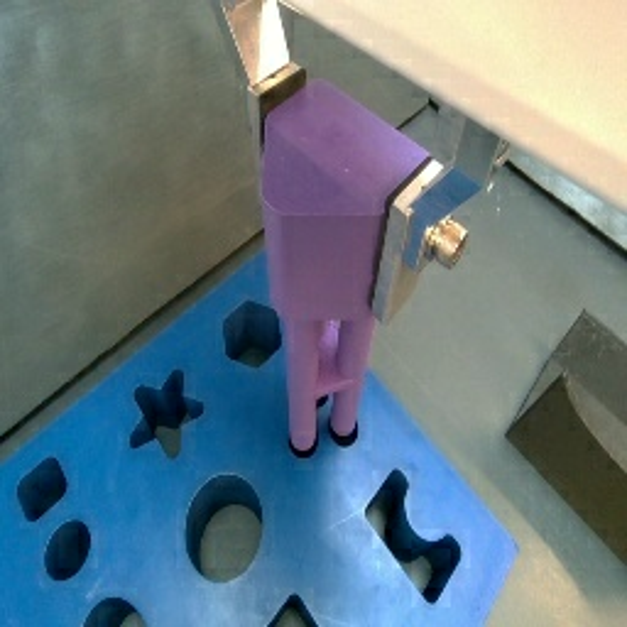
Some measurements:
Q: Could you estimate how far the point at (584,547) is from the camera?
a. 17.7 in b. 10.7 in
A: b.
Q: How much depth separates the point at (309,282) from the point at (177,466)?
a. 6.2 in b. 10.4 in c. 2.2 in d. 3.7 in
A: d.
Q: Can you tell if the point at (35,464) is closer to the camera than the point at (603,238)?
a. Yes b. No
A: a.
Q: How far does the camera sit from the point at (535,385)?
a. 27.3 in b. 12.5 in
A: b.
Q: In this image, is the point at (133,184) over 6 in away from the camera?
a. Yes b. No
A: a.
